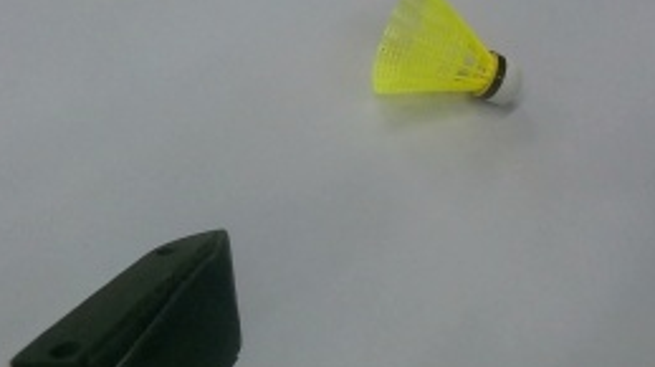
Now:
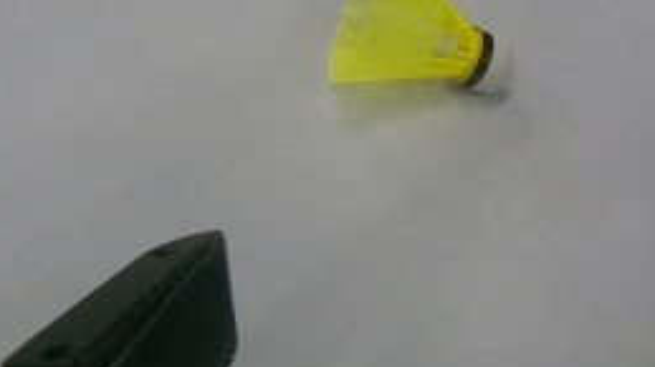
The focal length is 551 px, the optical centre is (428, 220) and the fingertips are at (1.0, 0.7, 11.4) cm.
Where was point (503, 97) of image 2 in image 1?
[513, 108]
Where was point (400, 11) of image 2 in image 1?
[432, 36]
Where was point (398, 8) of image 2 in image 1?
[430, 34]
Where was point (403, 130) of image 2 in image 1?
[430, 133]
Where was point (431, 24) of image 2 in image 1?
[456, 47]
